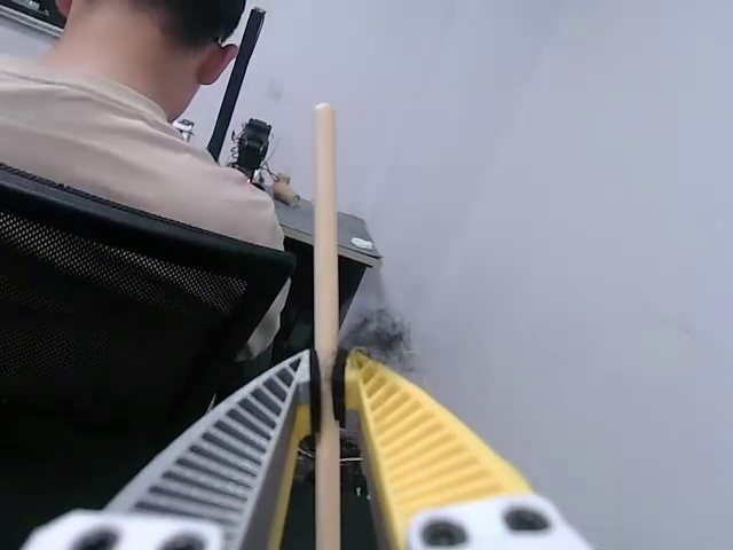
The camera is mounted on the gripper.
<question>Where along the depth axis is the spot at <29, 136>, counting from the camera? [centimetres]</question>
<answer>45.0 cm</answer>
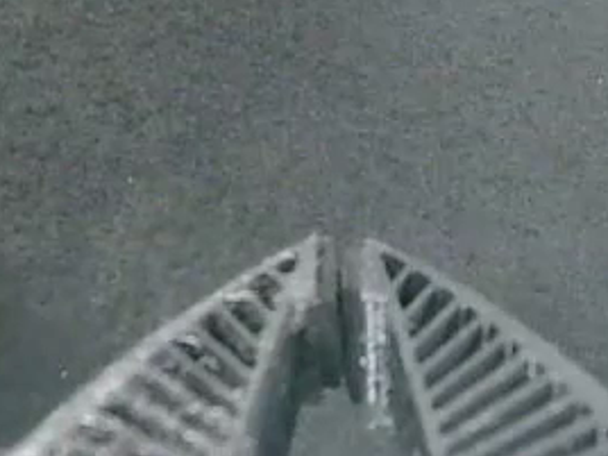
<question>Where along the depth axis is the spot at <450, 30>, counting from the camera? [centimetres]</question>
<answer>26.7 cm</answer>
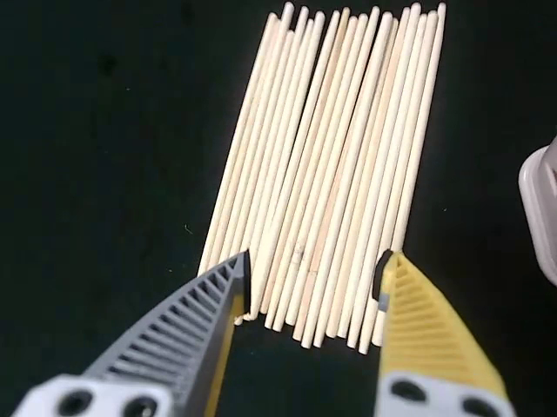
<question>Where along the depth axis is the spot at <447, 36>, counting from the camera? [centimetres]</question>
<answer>22.0 cm</answer>
